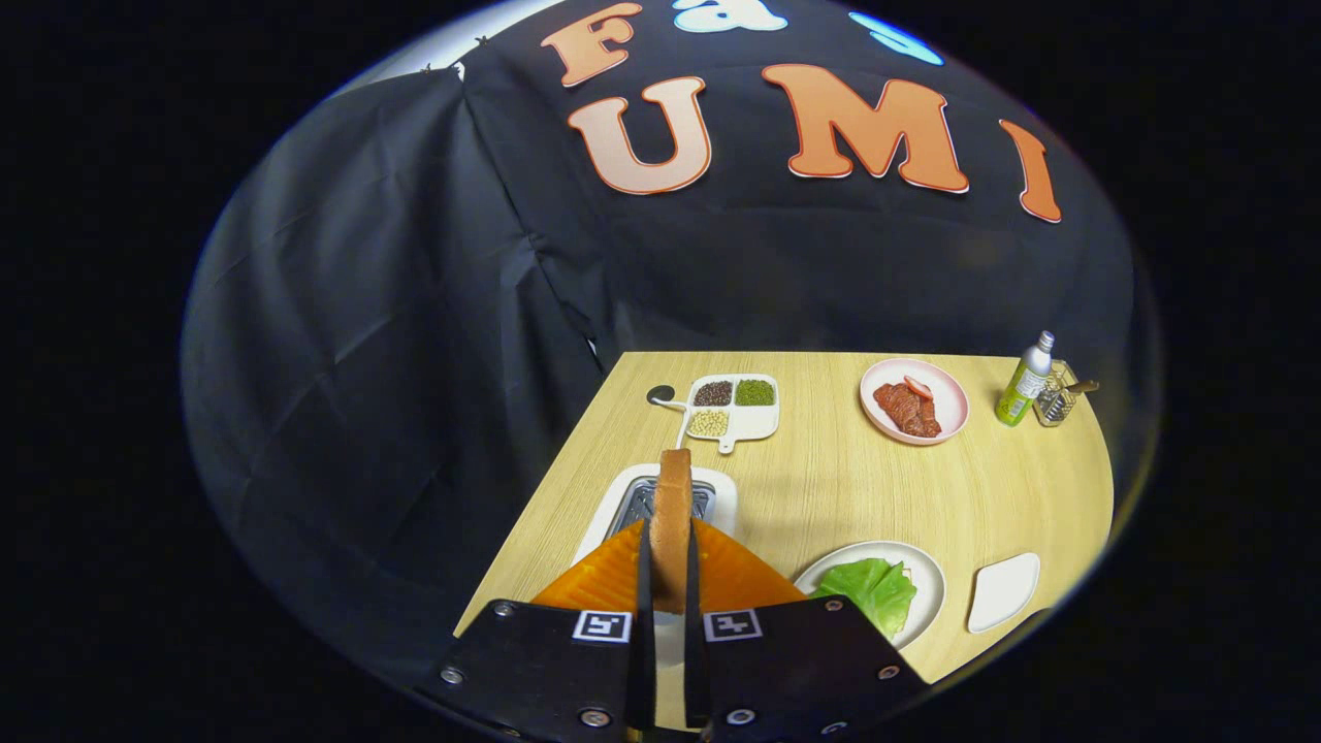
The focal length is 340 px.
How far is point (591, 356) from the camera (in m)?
1.034
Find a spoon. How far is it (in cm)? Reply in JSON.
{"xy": [669, 400], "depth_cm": 61.3}
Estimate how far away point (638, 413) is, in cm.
60.4
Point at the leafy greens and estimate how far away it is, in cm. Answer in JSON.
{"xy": [872, 590], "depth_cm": 25.0}
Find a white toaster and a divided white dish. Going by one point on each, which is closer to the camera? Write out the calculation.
White toaster: at (722, 489), depth ≈ 26.3 cm
Divided white dish: at (759, 422), depth ≈ 50.8 cm
Depths: 26.3 < 50.8
Answer: white toaster
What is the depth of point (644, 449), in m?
0.530
